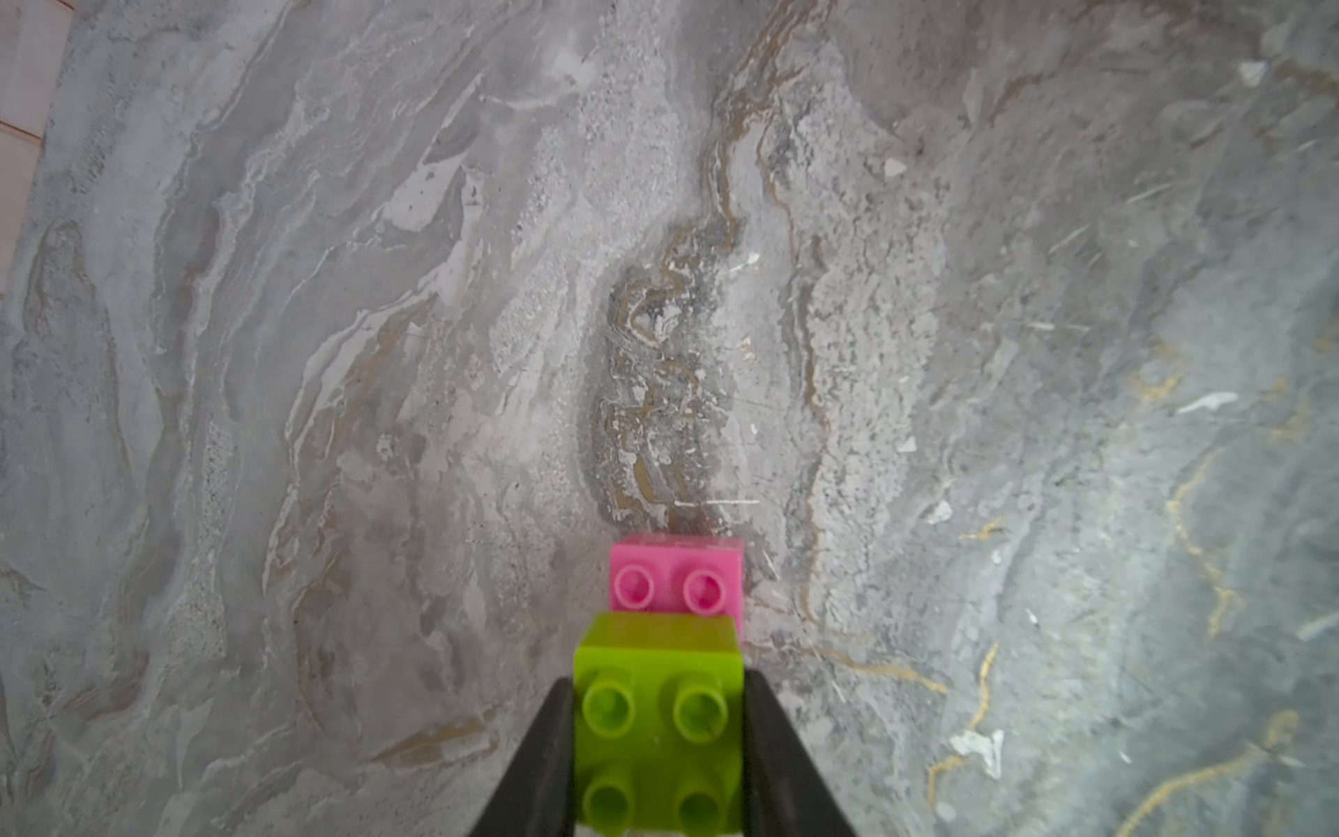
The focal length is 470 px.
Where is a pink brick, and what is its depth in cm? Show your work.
Position in the image: (671, 573)
Opposite edges: (610, 580), (741, 587)
Size in pixels = √((741 − 610)² + (587 − 580)²) = 131 px
Actual size ≈ 2.9 cm
Depth = focal length × actual size / size in pixels = 470 × 2.9 / 131 = 10.4 cm
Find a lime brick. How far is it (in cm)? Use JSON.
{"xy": [657, 667], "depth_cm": 8.4}
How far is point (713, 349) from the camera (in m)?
0.146
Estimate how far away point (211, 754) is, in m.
0.183
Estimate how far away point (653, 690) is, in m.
0.083
